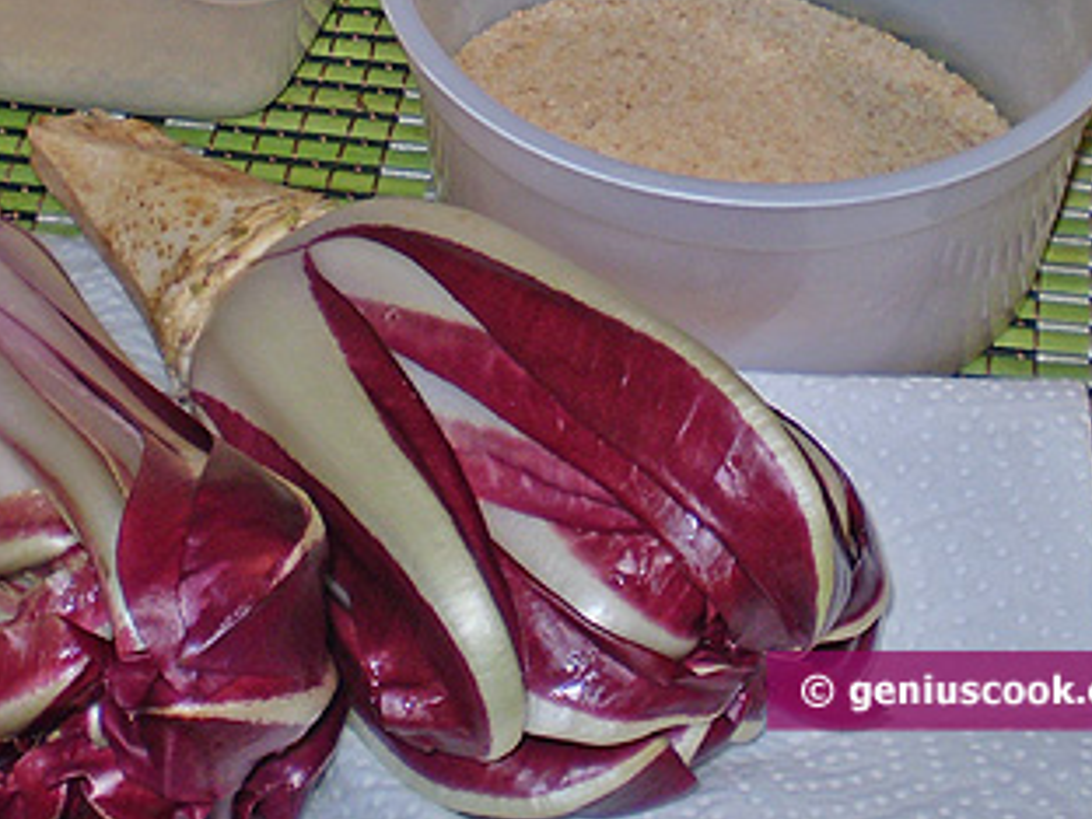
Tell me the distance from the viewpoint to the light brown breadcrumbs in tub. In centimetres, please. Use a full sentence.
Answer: The light brown breadcrumbs in tub lies at roughly 51.9 centimeters from the camera.
